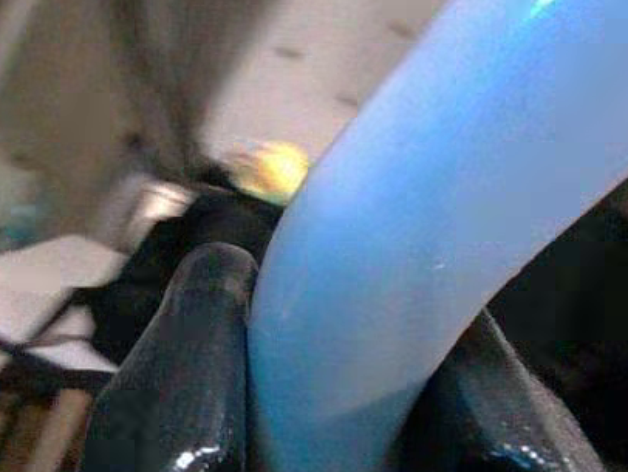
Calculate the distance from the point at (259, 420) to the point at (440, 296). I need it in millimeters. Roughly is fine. 24 millimeters
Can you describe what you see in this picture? A smooth, curved blue object sits between two dark gripper fingers, with a blurry background that includes a yellow patch, dark shapes and pale surfaces.
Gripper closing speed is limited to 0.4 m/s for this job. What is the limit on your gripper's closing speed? The closing speed limit is 0.4 m/s.
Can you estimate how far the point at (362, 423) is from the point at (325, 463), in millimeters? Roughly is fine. 6 millimeters
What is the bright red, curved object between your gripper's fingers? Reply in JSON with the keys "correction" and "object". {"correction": "The curved object is blue, not red.", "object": "a smooth, blue, curved, tube-like item"}
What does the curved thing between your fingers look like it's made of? It looks like smooth, slightly shiny plastic.
